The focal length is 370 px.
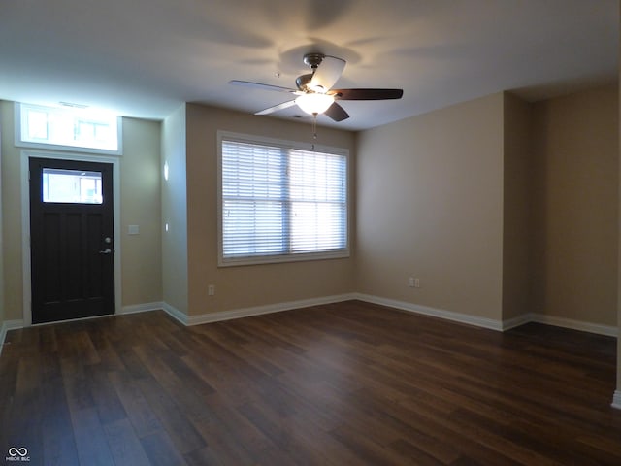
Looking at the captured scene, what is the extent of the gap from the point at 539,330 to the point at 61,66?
5620 millimetres

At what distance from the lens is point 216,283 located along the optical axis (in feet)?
15.3

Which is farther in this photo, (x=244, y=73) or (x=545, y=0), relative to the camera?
(x=244, y=73)

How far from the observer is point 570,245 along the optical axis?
13.9 feet

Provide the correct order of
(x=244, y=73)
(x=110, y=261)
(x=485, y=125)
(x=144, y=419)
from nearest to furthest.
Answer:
1. (x=144, y=419)
2. (x=244, y=73)
3. (x=485, y=125)
4. (x=110, y=261)

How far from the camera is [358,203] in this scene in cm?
599

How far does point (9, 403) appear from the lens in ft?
8.33

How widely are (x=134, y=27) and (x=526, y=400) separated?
3.86 meters

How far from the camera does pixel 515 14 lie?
2525 millimetres

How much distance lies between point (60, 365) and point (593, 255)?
5506 millimetres

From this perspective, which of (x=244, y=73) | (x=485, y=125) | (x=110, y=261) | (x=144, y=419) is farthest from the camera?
(x=110, y=261)

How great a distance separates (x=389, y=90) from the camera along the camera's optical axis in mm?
2969

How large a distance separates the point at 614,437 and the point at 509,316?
2.24 m

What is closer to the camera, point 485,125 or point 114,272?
point 485,125

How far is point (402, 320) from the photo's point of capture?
183 inches

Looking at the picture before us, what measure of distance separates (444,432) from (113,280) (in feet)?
15.0

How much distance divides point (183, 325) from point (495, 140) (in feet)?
14.0

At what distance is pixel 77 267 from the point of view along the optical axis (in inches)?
188

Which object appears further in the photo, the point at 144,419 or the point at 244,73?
the point at 244,73

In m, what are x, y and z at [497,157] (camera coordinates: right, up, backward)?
(2.13, 0.86, -4.16)

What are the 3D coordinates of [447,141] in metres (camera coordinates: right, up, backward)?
(1.75, 1.17, -4.67)

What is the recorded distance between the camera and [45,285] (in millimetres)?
4566

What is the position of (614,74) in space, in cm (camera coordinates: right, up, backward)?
(297, 155, -356)
